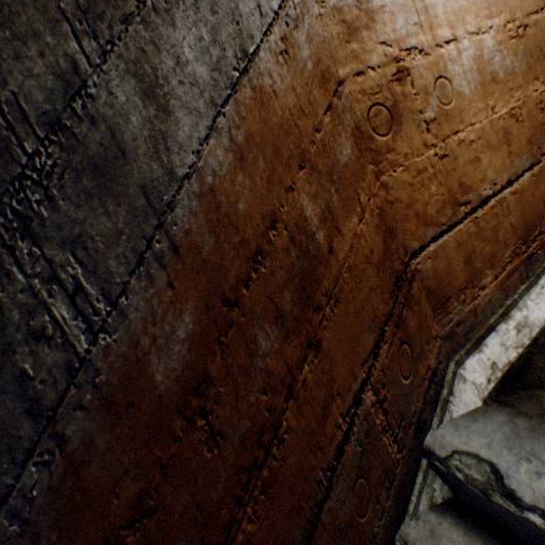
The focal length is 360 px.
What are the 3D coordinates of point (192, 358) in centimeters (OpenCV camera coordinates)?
(-20, 21, 94)

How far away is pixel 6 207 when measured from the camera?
0.76 meters

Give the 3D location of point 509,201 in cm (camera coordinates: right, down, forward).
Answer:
(106, -32, 151)

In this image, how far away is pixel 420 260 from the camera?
4.20 feet

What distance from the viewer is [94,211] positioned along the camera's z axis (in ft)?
2.72

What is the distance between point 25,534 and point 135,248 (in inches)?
23.9

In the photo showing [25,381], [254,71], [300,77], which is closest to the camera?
[25,381]

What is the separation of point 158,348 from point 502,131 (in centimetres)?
162

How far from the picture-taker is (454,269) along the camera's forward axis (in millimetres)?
1365

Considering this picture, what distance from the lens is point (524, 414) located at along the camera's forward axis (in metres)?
1.20

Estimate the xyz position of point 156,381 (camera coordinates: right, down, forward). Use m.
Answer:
(-0.27, 0.25, 0.91)

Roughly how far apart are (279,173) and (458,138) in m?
0.84

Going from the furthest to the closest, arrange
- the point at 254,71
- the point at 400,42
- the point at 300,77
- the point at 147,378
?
the point at 400,42
the point at 300,77
the point at 254,71
the point at 147,378

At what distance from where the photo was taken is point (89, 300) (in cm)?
84

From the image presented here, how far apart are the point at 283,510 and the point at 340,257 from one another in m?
0.74

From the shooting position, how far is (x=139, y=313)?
88 centimetres

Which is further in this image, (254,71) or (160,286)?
(254,71)

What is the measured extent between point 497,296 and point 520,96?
94 cm

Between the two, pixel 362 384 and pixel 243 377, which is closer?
pixel 243 377

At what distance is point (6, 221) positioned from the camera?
0.76 m

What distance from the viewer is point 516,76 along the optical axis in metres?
1.51

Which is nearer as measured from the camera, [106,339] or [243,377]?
[106,339]

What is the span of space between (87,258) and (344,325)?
2.41 ft
